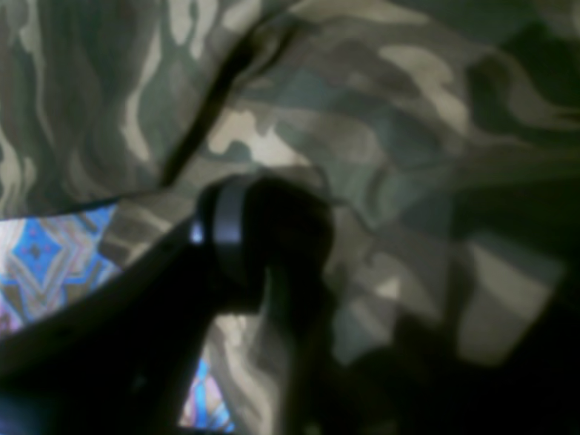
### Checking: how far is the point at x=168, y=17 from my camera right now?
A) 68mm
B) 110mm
B

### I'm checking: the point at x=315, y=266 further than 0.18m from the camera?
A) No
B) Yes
A

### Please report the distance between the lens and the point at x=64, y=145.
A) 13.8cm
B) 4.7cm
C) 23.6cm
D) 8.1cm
A

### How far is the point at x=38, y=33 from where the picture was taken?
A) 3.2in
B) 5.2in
B

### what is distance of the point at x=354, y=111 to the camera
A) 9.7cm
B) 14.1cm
A

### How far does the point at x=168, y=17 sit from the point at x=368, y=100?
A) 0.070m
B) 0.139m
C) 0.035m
A

